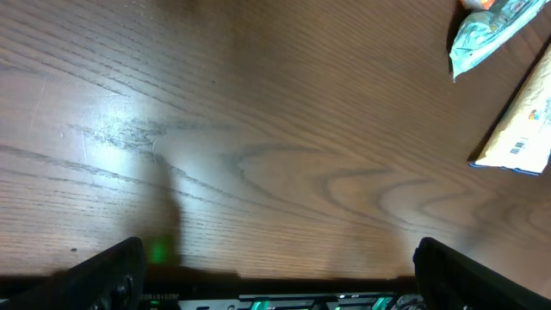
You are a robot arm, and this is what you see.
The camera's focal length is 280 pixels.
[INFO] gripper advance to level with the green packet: 9.0 in
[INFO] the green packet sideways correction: right by 8.2 in
